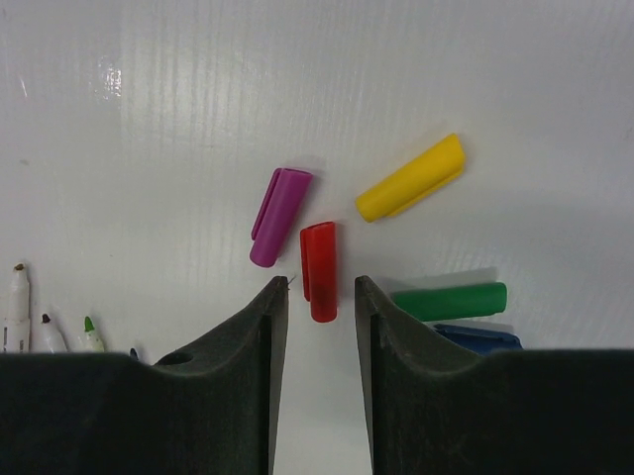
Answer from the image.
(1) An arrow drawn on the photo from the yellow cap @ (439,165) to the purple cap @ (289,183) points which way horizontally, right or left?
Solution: Left
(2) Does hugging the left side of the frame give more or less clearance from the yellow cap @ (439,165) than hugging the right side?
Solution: More
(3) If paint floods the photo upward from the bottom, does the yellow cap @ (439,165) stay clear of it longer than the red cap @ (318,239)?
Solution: Yes
